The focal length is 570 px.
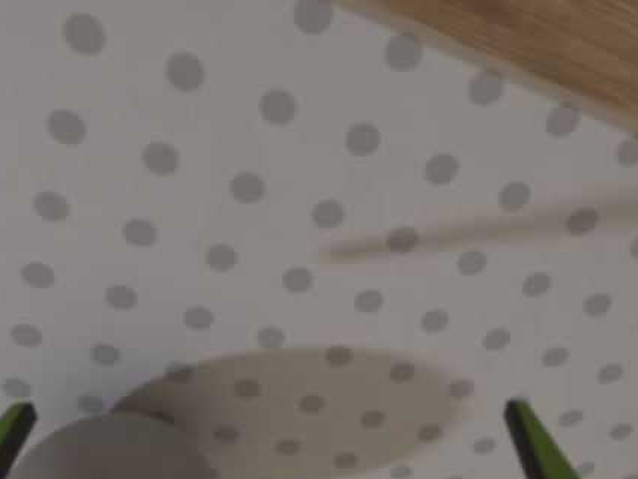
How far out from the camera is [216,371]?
18.3 centimetres

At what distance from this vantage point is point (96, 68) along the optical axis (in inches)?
5.24

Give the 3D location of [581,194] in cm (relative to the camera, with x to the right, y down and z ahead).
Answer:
(7.4, -1.3, 15.9)

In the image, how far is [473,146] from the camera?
150 millimetres

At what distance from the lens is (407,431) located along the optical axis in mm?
204

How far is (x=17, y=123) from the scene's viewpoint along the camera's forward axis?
13.8 centimetres

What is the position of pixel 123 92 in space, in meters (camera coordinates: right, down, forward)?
(-0.047, -0.035, 0.136)

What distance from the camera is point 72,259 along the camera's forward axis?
0.158m

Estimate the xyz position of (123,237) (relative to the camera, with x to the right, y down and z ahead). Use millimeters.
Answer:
(-54, 0, 156)

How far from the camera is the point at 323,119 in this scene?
143 millimetres

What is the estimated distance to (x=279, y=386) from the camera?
18.9 centimetres

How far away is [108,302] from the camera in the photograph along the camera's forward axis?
0.167m
